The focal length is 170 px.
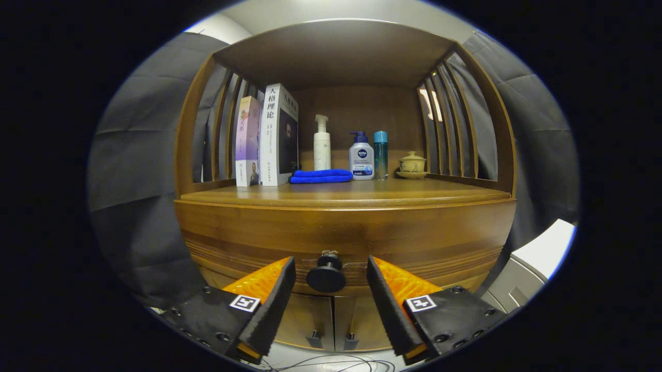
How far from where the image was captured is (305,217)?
170 millimetres

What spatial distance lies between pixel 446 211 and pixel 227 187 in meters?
0.399

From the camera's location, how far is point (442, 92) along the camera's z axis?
0.300m

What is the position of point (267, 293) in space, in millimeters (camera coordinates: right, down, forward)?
(-42, 71, 80)

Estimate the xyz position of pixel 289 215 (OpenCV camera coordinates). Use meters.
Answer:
(-0.048, 0.027, 0.171)

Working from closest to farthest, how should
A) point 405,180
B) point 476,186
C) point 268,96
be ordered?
point 476,186
point 268,96
point 405,180

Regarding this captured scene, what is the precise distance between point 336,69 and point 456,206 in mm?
489

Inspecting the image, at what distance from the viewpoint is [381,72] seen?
363 mm

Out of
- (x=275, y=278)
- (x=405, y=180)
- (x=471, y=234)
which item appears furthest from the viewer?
(x=405, y=180)

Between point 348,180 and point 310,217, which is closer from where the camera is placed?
point 310,217

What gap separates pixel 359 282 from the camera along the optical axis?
174 mm

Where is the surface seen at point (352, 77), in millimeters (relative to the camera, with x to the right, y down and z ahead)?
(52, -411, 404)

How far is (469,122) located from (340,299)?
1.368 feet

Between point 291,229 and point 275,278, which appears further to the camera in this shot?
point 291,229

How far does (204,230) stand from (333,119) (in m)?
0.482

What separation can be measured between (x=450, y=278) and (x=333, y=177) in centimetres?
30.4

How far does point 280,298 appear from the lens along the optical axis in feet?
0.279

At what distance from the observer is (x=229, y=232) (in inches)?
7.25

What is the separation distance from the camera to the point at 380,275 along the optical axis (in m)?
0.109

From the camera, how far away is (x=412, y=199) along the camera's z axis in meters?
0.170

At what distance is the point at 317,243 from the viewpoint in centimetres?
17.3

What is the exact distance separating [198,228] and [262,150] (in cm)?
21.7

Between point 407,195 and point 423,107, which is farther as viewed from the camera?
point 423,107
